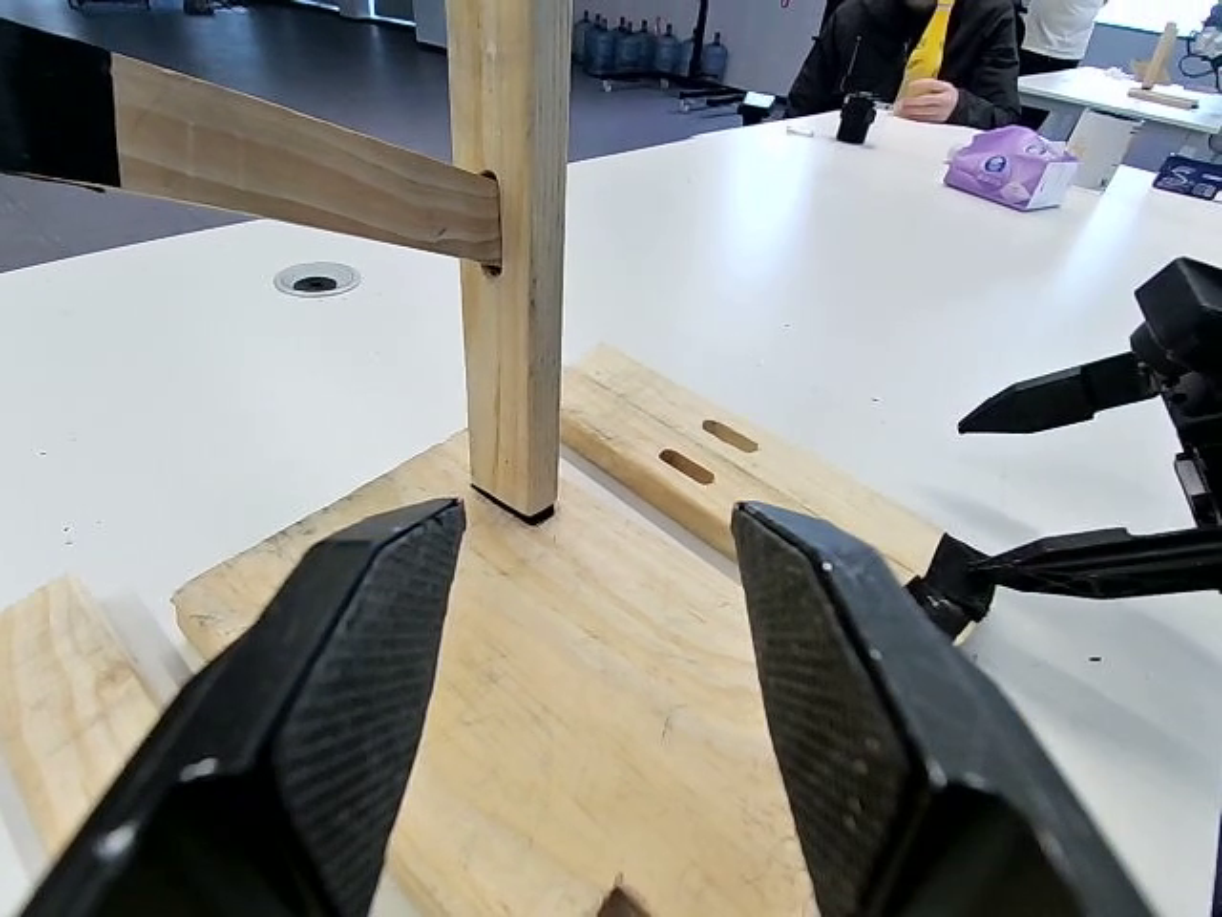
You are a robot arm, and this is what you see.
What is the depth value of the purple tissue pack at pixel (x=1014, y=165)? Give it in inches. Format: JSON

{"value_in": 27.6}

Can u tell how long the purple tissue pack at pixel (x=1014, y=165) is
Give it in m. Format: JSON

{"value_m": 0.146}

